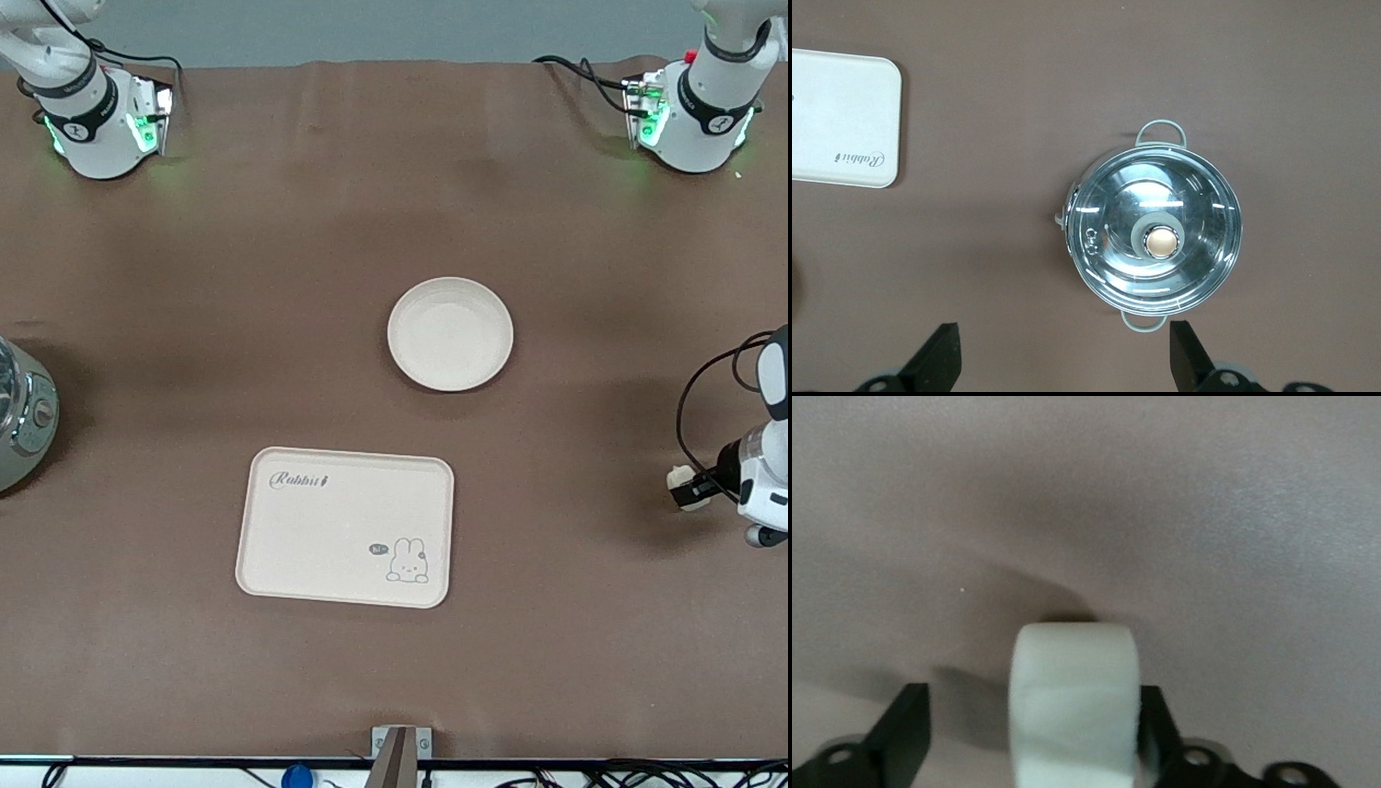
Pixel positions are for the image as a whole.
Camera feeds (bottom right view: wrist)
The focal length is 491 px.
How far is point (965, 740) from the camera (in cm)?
17.2
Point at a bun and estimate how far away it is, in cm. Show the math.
Location: (1073, 716)
Opposite edges: (1009, 726), (1137, 726)
Size in pixels = 1137 − 1009 = 128 px
Real size ≈ 3.5 cm
Depth = focal length × real size ÷ size in pixels = 491 × 3.5 ÷ 128 = 13.4 cm
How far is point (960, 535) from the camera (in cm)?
15.4
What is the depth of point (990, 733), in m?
0.173
